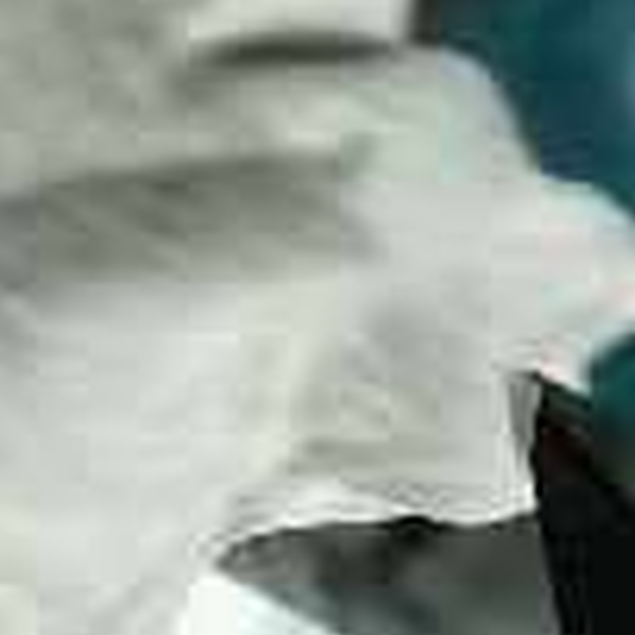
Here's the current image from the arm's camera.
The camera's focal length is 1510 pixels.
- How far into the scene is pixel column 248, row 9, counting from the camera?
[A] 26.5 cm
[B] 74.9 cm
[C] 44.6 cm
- [A] 26.5 cm
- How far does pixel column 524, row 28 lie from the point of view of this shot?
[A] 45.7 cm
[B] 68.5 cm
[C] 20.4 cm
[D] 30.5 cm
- [D] 30.5 cm
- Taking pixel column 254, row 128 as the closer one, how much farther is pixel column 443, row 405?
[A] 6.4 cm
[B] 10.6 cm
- [A] 6.4 cm
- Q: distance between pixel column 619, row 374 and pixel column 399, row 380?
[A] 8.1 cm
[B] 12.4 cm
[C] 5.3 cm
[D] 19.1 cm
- [A] 8.1 cm
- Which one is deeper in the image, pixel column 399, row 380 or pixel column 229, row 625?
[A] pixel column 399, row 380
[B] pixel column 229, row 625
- [B] pixel column 229, row 625
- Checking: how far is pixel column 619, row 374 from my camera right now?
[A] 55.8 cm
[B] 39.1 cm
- [B] 39.1 cm
